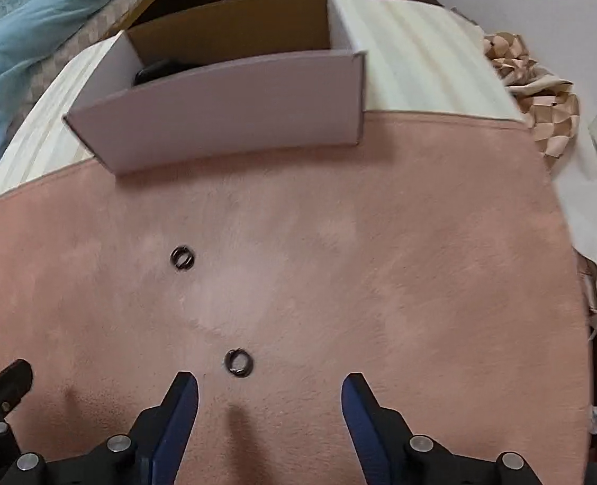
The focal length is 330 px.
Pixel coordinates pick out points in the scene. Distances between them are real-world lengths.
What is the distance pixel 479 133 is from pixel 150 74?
0.26m

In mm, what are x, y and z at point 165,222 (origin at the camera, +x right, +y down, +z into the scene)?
(-81, -14, 191)

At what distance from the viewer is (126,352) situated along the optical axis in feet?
0.51

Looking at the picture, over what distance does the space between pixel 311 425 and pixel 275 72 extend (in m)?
0.17

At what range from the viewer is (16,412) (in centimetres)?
13.8

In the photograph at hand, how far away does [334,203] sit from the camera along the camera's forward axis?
18.6cm

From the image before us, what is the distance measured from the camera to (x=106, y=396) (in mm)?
143

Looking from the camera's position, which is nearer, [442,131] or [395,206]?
[395,206]

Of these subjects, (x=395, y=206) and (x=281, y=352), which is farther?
(x=395, y=206)

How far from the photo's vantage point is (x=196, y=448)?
12.9 centimetres

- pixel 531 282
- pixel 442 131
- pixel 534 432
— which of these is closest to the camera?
pixel 534 432

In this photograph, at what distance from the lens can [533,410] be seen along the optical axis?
0.12m

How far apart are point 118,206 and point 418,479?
0.23 m

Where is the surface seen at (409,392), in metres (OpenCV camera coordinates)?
(0.054, 0.068, 0.135)

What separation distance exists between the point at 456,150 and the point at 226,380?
20.3 centimetres

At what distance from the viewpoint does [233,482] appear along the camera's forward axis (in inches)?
4.75

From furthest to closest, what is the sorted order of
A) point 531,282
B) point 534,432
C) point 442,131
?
point 442,131, point 531,282, point 534,432

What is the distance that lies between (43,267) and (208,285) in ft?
0.47

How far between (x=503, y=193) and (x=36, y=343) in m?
0.33

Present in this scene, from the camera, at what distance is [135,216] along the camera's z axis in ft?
0.65

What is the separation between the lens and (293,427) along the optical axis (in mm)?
132

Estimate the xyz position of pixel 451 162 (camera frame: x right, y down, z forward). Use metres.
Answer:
(0.101, -0.056, 0.195)

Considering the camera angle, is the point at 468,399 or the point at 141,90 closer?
the point at 468,399
